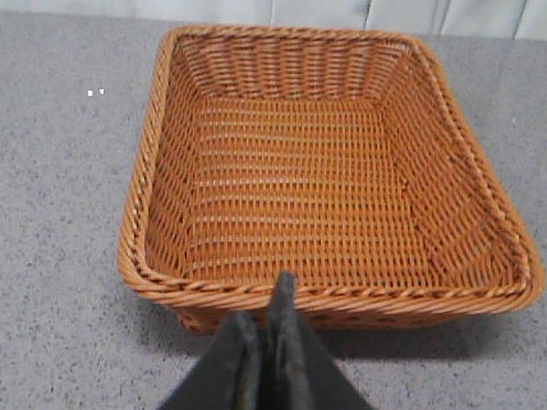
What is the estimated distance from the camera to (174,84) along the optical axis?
533 millimetres

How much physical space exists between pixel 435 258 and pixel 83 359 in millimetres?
240

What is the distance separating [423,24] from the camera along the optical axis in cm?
77.1

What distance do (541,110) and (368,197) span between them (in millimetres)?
270

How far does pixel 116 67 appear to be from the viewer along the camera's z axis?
0.652 meters

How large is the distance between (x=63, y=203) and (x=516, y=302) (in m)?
0.326

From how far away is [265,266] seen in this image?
0.422 meters

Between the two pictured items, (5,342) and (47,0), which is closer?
(5,342)

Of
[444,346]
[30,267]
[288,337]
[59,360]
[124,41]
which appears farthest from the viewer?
[124,41]

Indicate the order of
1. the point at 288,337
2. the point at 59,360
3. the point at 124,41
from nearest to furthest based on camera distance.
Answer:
1. the point at 288,337
2. the point at 59,360
3. the point at 124,41

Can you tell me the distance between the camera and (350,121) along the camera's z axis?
0.578m

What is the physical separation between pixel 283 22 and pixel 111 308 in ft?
1.538

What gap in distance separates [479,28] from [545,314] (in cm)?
46.6

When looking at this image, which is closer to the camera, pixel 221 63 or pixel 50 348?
pixel 50 348

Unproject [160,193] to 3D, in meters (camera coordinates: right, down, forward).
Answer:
(-0.076, -0.008, 0.419)

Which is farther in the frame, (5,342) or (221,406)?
(5,342)

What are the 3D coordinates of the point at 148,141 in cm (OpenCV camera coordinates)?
(-8.7, -4.4, 43.6)

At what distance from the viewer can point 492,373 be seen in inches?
15.10

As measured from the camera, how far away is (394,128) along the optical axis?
1.830 ft

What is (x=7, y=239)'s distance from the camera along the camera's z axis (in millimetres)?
443

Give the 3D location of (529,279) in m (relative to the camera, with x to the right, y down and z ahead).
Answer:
(0.144, 0.042, 0.355)

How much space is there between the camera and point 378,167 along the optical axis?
1.716 feet

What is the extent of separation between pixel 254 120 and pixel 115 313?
24.0 centimetres
